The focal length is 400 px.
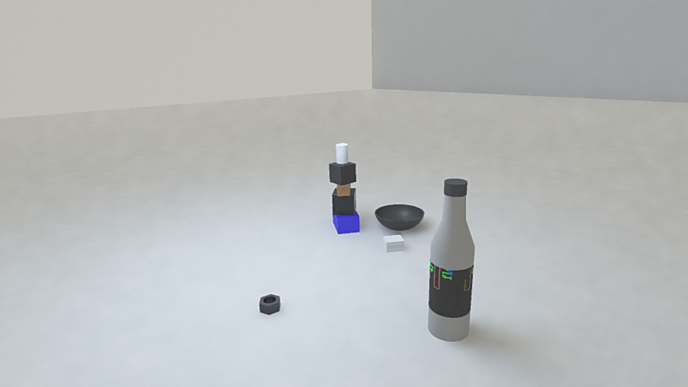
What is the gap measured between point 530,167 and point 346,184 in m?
0.862

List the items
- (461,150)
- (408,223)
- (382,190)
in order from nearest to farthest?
1. (408,223)
2. (382,190)
3. (461,150)

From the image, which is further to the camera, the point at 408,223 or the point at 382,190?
the point at 382,190

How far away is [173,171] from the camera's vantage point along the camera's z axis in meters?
1.603

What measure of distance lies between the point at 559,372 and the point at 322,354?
0.308 metres

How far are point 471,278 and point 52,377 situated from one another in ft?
1.911

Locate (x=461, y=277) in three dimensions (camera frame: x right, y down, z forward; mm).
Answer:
(160, 114, 545)

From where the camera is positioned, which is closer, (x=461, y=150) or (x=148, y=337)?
(x=148, y=337)

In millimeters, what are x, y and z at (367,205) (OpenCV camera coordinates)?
(67, 34, 1141)

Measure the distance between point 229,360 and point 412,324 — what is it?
10.73 inches

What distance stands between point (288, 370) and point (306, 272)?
261mm

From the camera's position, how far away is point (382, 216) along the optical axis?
39.58 inches

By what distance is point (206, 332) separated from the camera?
0.615 metres

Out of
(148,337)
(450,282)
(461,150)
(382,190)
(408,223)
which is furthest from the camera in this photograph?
(461,150)

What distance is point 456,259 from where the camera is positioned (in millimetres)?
536

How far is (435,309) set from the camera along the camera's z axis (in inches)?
22.59

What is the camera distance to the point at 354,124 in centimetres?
265.7

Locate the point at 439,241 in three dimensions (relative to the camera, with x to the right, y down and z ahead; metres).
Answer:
(0.130, 0.065, 0.546)

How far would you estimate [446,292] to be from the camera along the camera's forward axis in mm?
554

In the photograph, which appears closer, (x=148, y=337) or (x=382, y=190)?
(x=148, y=337)

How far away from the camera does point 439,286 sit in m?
0.558

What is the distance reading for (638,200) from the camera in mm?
1105

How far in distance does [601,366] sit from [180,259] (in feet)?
2.507
